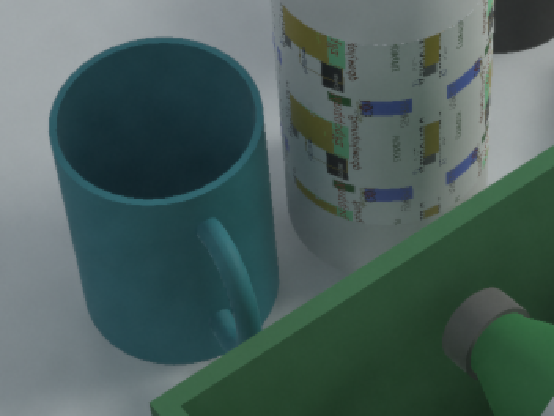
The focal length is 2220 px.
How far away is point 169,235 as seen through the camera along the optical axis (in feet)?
2.809

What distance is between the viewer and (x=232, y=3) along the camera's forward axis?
104.7cm

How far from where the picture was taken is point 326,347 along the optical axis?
75.3 cm

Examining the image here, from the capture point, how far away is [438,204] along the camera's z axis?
0.915 metres

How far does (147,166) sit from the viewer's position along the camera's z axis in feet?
3.115

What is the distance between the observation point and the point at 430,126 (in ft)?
2.857

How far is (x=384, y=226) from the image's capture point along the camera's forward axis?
0.919 meters

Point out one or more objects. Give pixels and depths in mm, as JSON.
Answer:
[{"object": "mug", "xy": [177, 245], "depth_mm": 862}]

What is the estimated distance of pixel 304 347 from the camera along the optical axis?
0.744 metres
